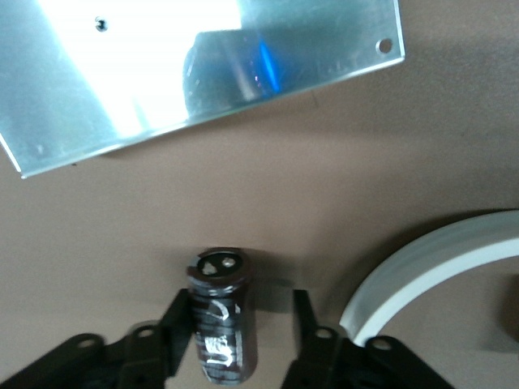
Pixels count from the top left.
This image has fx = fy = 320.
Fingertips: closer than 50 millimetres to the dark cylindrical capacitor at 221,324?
yep
